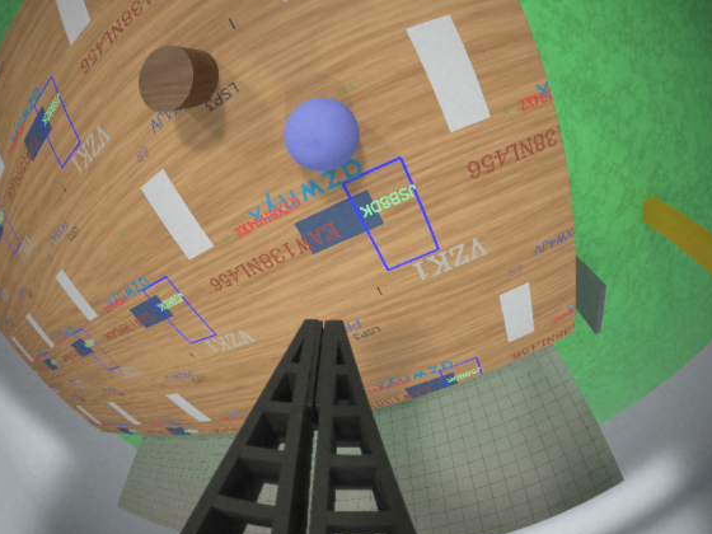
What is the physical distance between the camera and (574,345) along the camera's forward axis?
169.4 centimetres

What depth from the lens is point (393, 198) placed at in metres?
0.20

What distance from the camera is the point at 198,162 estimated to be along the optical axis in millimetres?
186

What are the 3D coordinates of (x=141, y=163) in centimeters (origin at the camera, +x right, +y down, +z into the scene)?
(-16.6, -7.6, 18.3)

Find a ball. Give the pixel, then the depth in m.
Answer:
(322,134), 0.140 m

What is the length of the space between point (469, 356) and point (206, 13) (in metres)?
0.38

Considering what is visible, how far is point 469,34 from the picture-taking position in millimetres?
140

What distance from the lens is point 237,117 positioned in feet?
0.56

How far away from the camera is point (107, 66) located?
138 millimetres

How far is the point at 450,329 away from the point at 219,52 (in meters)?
0.29

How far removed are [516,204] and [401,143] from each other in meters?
0.10

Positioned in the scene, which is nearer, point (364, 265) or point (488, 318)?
point (364, 265)

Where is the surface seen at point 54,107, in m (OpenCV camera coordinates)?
(-0.272, -0.133, 0.146)

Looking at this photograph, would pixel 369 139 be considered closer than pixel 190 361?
Yes

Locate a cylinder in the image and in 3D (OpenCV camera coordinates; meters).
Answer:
(177, 78), at (-0.100, -0.102, 0.125)

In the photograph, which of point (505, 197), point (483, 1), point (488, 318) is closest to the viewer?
point (483, 1)

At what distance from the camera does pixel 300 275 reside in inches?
9.36

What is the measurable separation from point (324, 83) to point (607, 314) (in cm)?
226.3

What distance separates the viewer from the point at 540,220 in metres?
0.21
